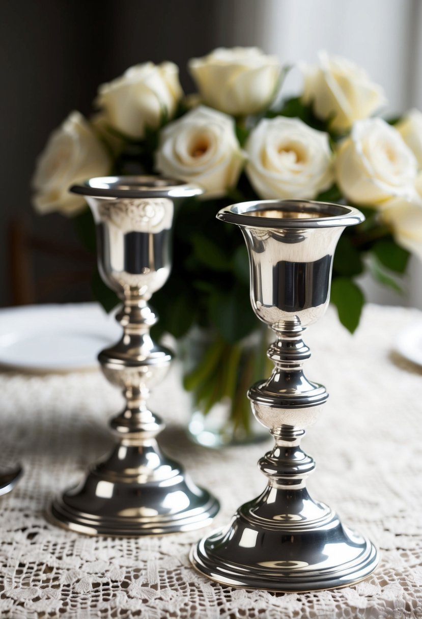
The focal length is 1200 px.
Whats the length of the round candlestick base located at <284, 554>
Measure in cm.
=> 9.4
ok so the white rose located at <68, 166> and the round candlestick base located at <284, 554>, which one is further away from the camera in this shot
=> white rose
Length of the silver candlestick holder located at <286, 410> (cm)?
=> 19.8
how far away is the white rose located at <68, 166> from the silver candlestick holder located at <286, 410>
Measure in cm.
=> 28.0
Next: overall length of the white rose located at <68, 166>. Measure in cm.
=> 6.7
